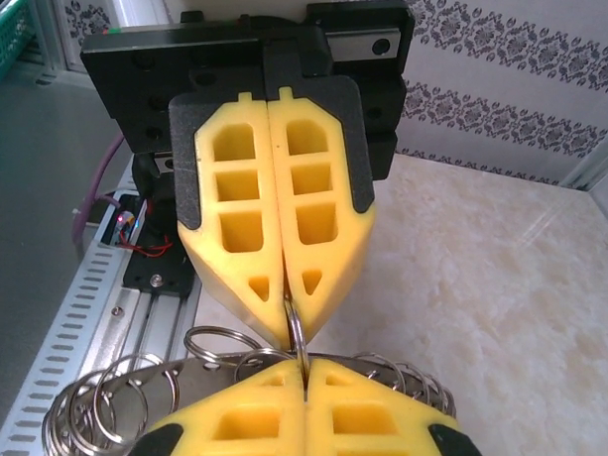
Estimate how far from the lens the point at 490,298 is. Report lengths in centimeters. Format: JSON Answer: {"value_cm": 52.2}
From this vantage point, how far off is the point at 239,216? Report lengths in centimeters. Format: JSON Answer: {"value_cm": 10.0}
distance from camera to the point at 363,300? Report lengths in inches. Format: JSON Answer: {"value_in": 18.5}
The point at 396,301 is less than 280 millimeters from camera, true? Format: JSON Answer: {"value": false}
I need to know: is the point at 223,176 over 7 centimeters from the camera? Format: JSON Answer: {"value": true}
